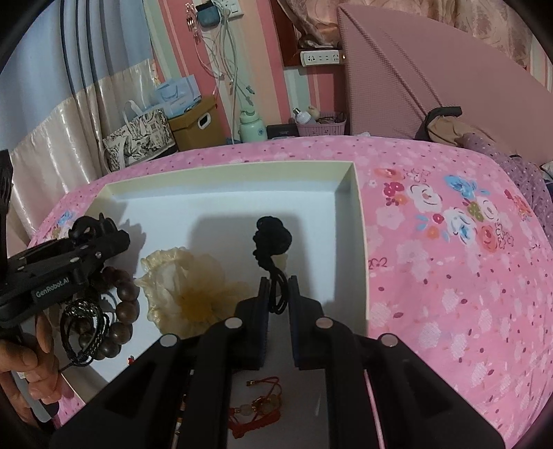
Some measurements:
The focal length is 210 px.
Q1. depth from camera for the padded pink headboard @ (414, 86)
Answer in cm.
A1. roughly 51.0 centimeters

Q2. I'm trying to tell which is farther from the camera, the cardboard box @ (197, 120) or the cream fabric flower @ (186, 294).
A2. the cardboard box

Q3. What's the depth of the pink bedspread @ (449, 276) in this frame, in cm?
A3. roughly 11.0 centimeters

